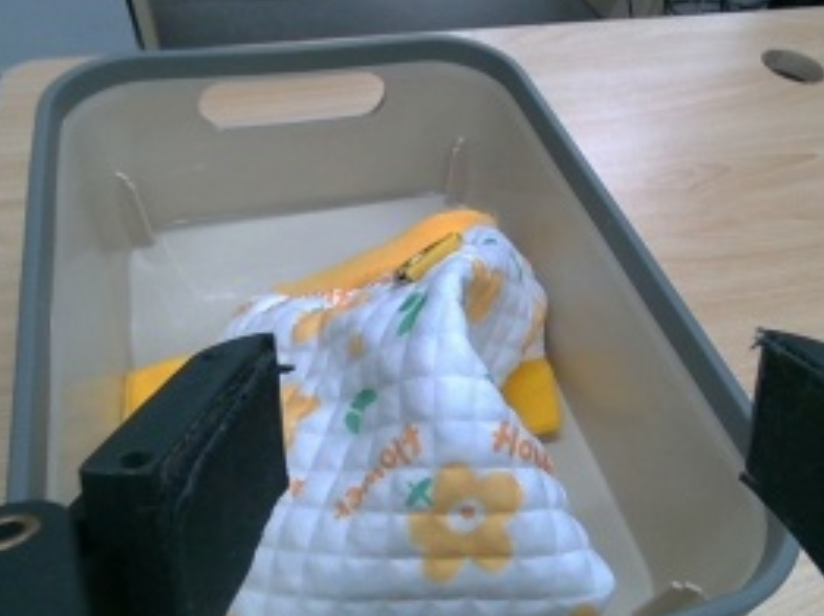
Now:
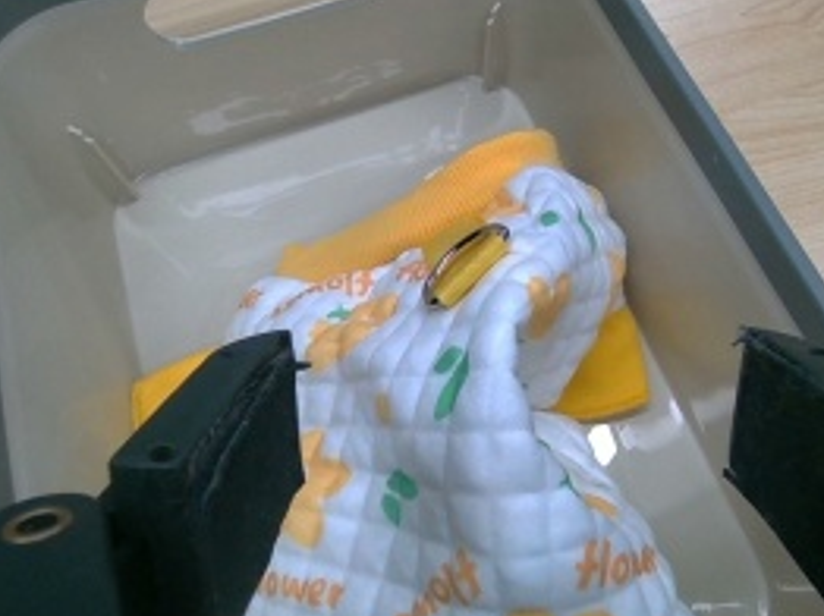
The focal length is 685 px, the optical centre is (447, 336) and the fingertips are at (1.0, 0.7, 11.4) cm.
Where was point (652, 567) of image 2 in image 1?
[549, 468]
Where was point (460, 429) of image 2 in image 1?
[417, 335]
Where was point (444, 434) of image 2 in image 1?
[403, 343]
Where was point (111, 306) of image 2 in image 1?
[118, 312]
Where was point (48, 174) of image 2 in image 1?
[95, 200]
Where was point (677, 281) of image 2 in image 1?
[590, 342]
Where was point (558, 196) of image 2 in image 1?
[497, 236]
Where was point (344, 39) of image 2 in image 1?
[343, 146]
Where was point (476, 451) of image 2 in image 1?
[427, 347]
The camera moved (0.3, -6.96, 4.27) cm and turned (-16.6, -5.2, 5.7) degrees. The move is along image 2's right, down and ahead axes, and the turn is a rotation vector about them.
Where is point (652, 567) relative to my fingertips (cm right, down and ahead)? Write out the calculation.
Same point in image 1: (549, 468)
Lens distortion: small
Without the rotation = (549, 468) rotated by (16.6, 5.2, -5.7) degrees = (615, 254)
Parallax in y = 254 − 567 = -313 px
Pixels from centre = 254 − 336 = -82 px
Depth = (focal length × move down − pixels from centre × move ahead) ÷ parallax = (685 × (-6.96) − (-82) × 4.27) ÷ (-313) = (-4767.6 − (-350.14)) ÷ (-313) = -4417.46 ÷ (-313) = 14.1 cm
Right of the camera = (x − centre x) × depth ÷ focal length = (652 − 447) × 14.1 ÷ 685 = 4.2 cm
Down from the camera = (y − centre y) × depth ÷ focal length = (567 − 336) × 14.1 ÷ 685 = 4.8 cm
From the fingertips = (right, down, depth) − fingertips = (4.2, 4.8, 14.1) − (1.0, 0.7, 11.4) = (3.2, 4.1, 2.7) cm
Between the fingers? no
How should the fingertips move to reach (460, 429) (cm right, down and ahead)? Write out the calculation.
Same point in image 1: (417, 335)
Lens distortion: small
Without the rotation = (417, 335) rotated by (16.6, 5.2, -5.7) degrees = (469, 131)
Parallax in y = 131 − 429 = -298 px
Pixels from centre = 131 − 336 = -205 px
Depth = (focal length × move down − pixels from centre × move ahead) ÷ parallax = (685 × (-6.96) − (-205) × 4.27) ÷ (-298) = (-4767.6 − (-875.35)) ÷ (-298) = -3892.25 ÷ (-298) = 13.1 cm
Right of the camera = (x − centre x) × depth ÷ focal length = (460 − 447) × 13.1 ÷ 685 = 0.2 cm
Down from the camera = (y − centre y) × depth ÷ focal length = (429 − 336) × 13.1 ÷ 685 = 1.8 cm
From the fingertips = (right, down, depth) − fingertips = (0.2, 1.8, 13.1) − (1.0, 0.7, 11.4) = (-0.8, 1.1, 1.7) cm
Between the fingers? maybe
